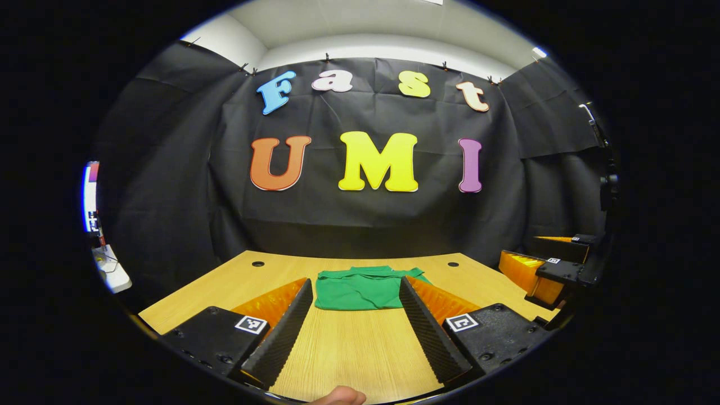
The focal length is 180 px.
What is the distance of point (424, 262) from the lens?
2.273 feet

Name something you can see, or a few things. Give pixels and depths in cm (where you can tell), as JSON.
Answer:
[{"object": "green cotton shirt", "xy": [360, 288], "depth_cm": 49.4}, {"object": "pale wooden tabletop", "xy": [349, 349]}]

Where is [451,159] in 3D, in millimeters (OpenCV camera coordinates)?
(425, -251, 731)

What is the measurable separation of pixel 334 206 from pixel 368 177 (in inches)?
7.72

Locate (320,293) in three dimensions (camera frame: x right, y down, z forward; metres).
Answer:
(-0.112, 0.278, 0.451)

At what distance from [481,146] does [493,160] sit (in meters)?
0.100

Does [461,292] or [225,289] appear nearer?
[225,289]

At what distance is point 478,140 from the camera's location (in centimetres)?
70.3

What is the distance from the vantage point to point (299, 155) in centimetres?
74.0

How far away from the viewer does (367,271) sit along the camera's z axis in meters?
0.625

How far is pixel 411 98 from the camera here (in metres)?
0.743

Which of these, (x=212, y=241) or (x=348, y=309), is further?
(x=212, y=241)

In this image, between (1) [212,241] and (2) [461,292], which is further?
(1) [212,241]

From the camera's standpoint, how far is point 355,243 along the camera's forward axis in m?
0.763

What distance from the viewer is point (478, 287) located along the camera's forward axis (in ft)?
1.410

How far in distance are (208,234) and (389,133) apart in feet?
3.412

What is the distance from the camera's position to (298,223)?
2.431 feet

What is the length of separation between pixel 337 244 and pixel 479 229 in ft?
2.207
